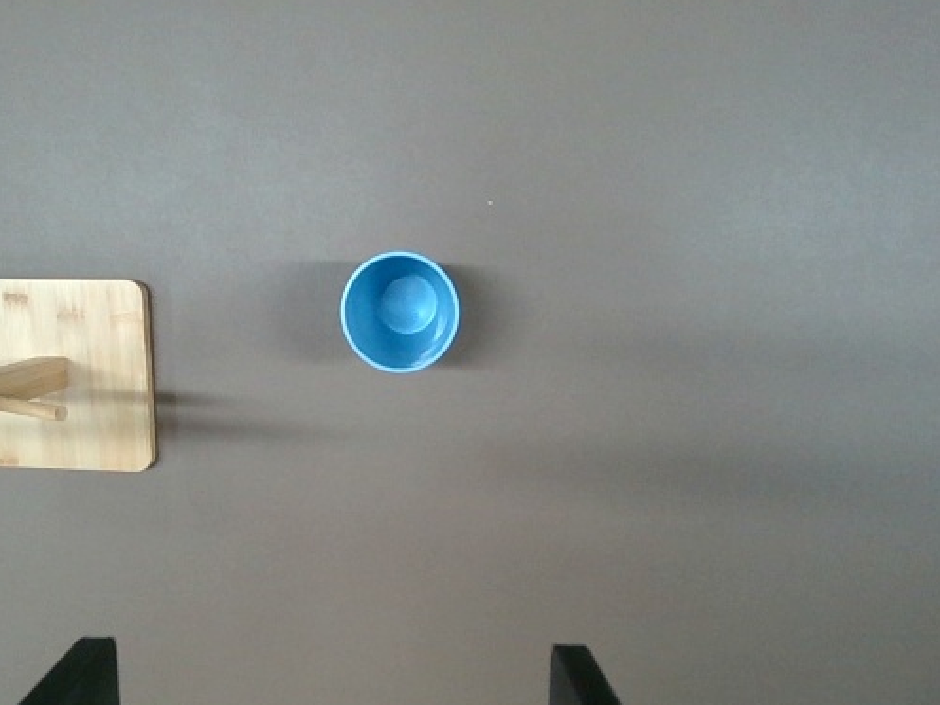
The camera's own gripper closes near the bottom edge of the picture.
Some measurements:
The distance from the fingertips to the cup at (402, 311) is 44.3 centimetres.
